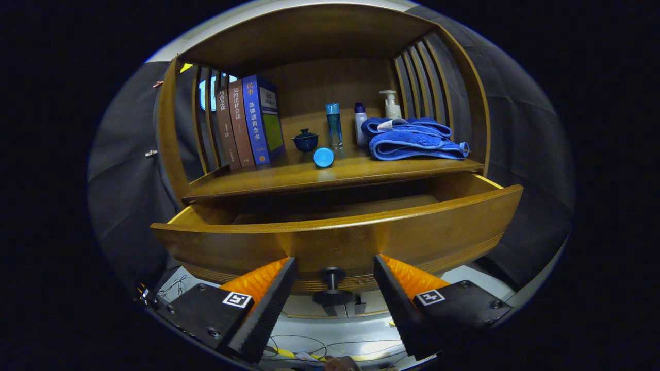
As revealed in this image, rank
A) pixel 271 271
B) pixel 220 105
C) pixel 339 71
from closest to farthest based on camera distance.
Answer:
pixel 271 271 < pixel 220 105 < pixel 339 71

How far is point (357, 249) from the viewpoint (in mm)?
131

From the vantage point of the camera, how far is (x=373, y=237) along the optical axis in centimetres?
12.6

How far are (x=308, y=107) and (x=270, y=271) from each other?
0.558 metres

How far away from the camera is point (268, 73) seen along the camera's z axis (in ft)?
1.385

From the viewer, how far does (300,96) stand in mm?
478

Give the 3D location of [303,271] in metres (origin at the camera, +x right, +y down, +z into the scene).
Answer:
(-0.029, 0.087, 0.143)

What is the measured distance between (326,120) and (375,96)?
0.662ft

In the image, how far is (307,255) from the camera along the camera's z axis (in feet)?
0.436

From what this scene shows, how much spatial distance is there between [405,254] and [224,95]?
0.515 m

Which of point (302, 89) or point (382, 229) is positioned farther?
point (302, 89)

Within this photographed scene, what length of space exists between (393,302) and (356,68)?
0.674 m

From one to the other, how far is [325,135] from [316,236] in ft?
1.634

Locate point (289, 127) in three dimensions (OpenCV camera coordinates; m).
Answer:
(-0.157, -0.255, 0.528)

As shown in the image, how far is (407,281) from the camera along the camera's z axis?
9.0 cm

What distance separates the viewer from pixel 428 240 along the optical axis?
0.434 ft

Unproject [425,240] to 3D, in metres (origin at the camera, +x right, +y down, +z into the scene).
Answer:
(0.082, 0.051, 0.132)

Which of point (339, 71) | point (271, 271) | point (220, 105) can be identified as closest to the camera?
point (271, 271)

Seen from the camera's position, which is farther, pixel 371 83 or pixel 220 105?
pixel 371 83

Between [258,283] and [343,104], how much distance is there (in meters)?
0.580

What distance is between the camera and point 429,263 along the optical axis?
0.147 metres

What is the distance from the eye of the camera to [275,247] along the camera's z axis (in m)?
0.129

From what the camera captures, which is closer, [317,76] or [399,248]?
[399,248]
